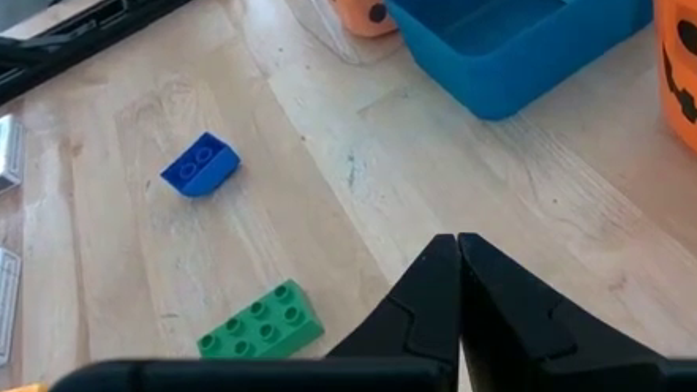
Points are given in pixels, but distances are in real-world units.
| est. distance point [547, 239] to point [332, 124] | 0.19 meters |
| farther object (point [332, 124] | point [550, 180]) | point [332, 124] |
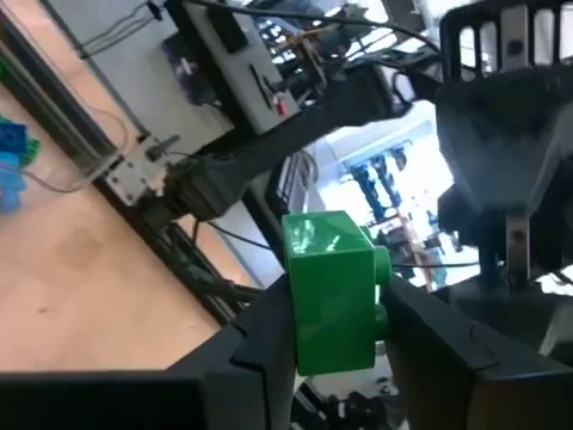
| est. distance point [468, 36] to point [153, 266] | 0.51 meters |
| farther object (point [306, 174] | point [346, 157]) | point [346, 157] |
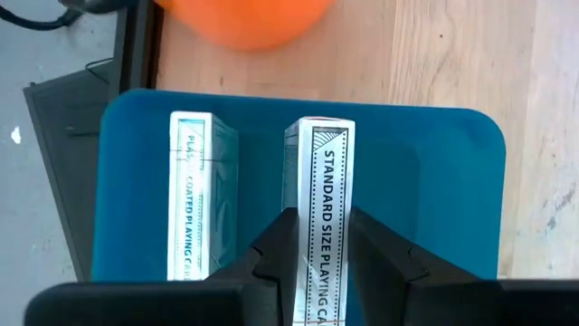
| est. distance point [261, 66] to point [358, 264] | 0.15 meters |
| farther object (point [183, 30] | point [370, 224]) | point [183, 30] |
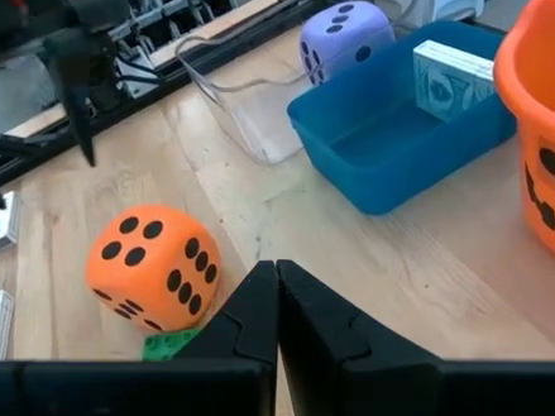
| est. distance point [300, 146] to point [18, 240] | 0.36 meters |
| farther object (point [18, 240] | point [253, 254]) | point [18, 240] |
